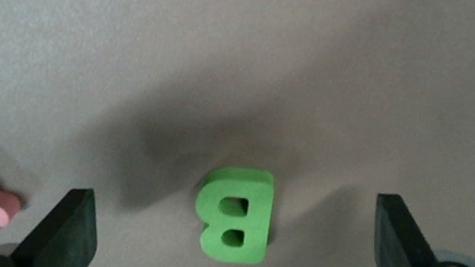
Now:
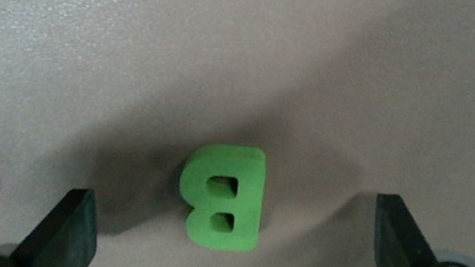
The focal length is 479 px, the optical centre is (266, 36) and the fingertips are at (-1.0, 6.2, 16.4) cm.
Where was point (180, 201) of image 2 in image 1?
[196, 217]
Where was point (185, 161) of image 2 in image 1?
[200, 183]
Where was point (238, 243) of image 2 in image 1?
[247, 256]
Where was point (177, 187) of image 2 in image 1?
[194, 205]
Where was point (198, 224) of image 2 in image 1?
[212, 240]
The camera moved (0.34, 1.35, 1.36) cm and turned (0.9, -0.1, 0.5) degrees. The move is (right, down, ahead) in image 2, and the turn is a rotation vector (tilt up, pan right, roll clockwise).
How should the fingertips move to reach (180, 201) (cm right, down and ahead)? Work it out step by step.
Same point in image 1: (196, 217)
Lens distortion: small
Without the rotation = (196, 217) rotated by (-0.9, 0.1, -0.5) degrees = (198, 226)
Parallax in y = 226 - 201 = 25 px
Pixels from centre = 226 - 36 = 190 px
Depth = (focal length × move down - pixels from centre × move ahead) / parallax = (479 × 1.35 - 190 × 1.36) / 25 = (646.65 - 258.4) / 25 = 388.25 / 25 = 15.5 cm
Right of the camera = (x - centre x) × depth / focal length = (180 - 266) × 15.5 / 479 = -2.8 cm
Down from the camera = (y - centre y) × depth / focal length = (201 - 36) × 15.5 / 479 = 5.3 cm
From the fingertips = (right, down, depth) - fingertips = (-2.8, 5.3, 15.5) - (-1.0, 6.2, 16.4) = (-1.8, -0.9, -0.9) cm
If I closed now, would that point be between the fingertips? yes
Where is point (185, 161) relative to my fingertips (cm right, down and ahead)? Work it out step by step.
Same point in image 1: (200, 183)
Lens distortion: small
Without the rotation = (200, 183) rotated by (-0.9, 0.1, -0.5) degrees = (202, 192)
Parallax in y = 192 - 161 = 31 px
Pixels from centre = 192 - 36 = 156 px
Depth = (focal length × move down - pixels from centre × move ahead) / parallax = (479 × 1.35 - 156 × 1.36) / 31 = (646.65 - 212.16) / 31 = 434.49 / 31 = 14.0 cm
Right of the camera = (x - centre x) × depth / focal length = (185 - 266) × 14.0 / 479 = -2.4 cm
Down from the camera = (y - centre y) × depth / focal length = (161 - 36) × 14.0 / 479 = 3.7 cm
From the fingertips = (right, down, depth) - fingertips = (-2.4, 3.7, 14.0) - (-1.0, 6.2, 16.4) = (-1.4, -2.5, -2.4) cm
If I closed now, would that point be between the fingertips? no
